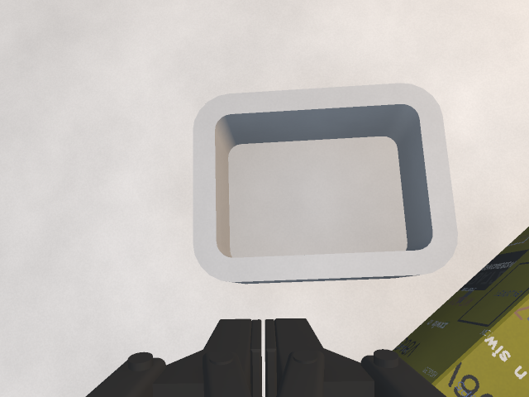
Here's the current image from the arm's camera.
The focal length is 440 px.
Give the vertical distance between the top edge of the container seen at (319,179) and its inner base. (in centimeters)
approx. 3.5 centimeters
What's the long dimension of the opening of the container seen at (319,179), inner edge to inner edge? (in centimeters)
approx. 7.6 centimeters
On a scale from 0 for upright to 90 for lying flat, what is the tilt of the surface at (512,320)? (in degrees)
approx. 89 degrees
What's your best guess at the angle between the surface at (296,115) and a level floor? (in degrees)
approx. 90 degrees
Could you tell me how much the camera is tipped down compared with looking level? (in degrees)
approx. 78 degrees
